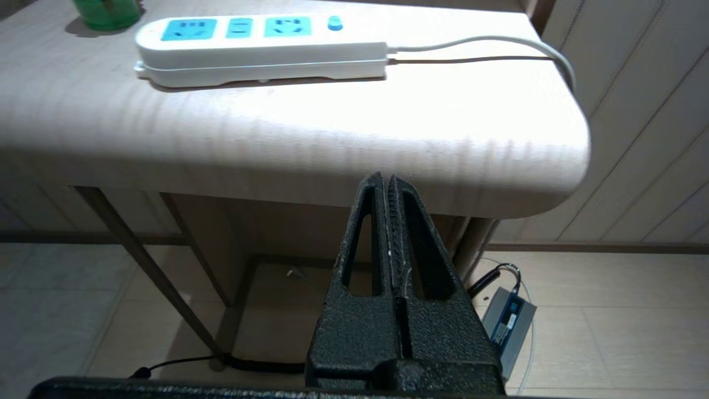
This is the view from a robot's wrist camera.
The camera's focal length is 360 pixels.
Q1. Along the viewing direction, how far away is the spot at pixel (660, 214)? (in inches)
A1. approx. 39.3 inches

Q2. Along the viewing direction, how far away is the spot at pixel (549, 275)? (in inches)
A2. approx. 40.9 inches

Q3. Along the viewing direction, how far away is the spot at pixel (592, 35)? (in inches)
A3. approx. 23.7 inches

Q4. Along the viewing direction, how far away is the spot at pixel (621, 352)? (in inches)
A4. approx. 35.8 inches

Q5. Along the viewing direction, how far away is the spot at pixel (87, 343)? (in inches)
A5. approx. 34.9 inches

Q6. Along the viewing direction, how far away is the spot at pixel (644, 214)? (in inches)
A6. approx. 39.4 inches

